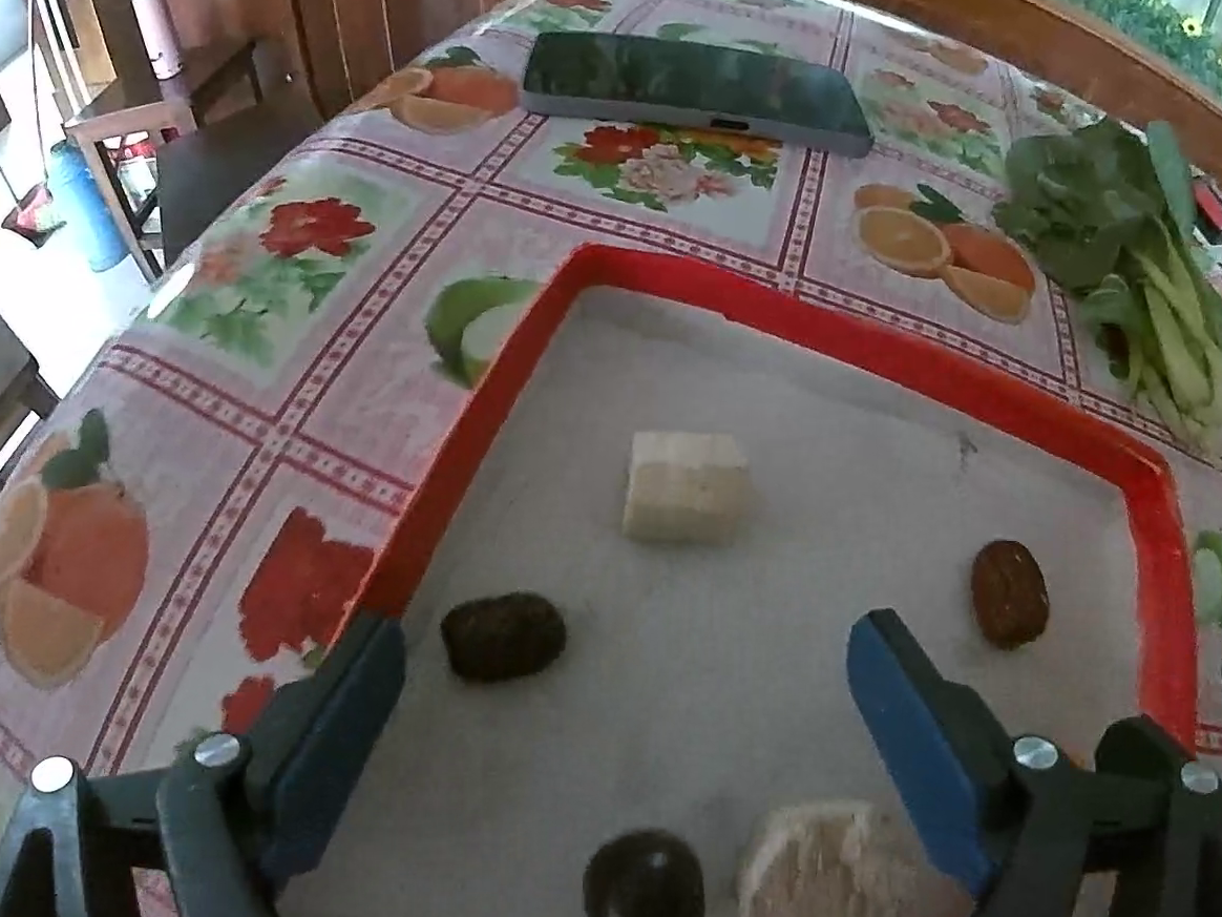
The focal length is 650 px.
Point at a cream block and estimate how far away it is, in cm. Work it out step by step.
Location: (687, 491)
Edge pixels: (627, 485), (750, 490)
Apparent size = √((750 - 627)² + (490 - 485)²) = 123 px
Actual size ≈ 2.8 cm
Distance from the camera = focal length × actual size / apparent size = 650 × 2.8 / 123 = 14.8 cm
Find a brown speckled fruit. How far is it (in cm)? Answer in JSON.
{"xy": [1009, 592], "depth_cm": 14.2}
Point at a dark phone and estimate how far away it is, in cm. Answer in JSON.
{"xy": [697, 91], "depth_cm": 26.4}
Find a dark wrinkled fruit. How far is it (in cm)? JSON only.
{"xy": [503, 638], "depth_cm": 13.0}
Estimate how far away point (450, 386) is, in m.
0.180
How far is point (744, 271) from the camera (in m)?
0.216
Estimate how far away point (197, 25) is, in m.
0.919
